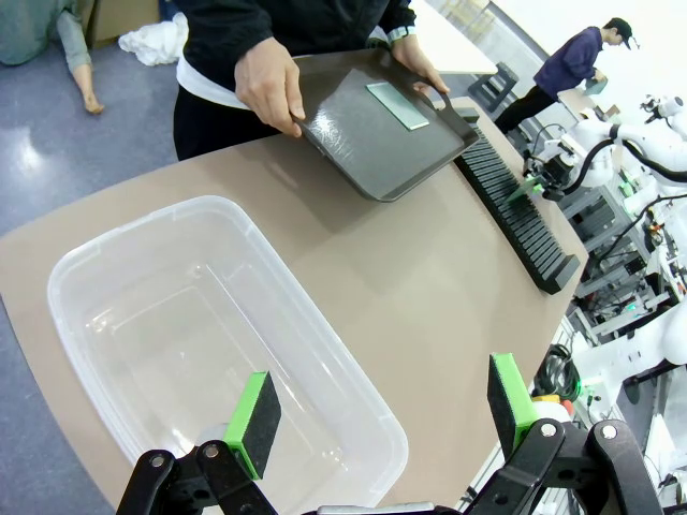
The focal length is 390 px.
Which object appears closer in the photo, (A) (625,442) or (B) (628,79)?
(A) (625,442)

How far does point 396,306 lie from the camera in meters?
0.69

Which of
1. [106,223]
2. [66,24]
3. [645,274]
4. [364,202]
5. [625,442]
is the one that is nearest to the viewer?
[625,442]

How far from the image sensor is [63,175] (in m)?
1.09

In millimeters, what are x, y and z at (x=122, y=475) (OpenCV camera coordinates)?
(-207, 205, 303)

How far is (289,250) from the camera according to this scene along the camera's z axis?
23.58 inches

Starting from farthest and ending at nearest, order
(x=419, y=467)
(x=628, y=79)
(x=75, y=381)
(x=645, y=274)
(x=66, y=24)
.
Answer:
(x=628, y=79)
(x=645, y=274)
(x=66, y=24)
(x=419, y=467)
(x=75, y=381)

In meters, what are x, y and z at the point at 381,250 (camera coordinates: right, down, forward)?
(0.090, -0.030, 0.751)

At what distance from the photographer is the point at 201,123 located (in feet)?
2.21

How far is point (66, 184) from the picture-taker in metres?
1.09

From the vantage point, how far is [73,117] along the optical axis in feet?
3.93

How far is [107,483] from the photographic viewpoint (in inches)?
11.38

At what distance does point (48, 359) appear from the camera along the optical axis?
31.1cm

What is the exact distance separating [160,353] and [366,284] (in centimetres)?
37.7

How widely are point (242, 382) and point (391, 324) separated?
306 mm

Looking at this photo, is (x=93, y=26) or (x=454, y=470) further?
(x=93, y=26)

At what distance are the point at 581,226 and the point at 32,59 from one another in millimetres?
4008

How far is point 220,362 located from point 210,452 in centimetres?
36.5

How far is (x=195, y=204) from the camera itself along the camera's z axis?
37.5cm

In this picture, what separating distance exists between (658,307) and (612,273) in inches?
19.65

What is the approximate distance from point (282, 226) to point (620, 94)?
14.994ft

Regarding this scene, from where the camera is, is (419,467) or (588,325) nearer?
(419,467)

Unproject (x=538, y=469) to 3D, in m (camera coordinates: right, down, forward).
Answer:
(0.049, 0.049, 0.076)
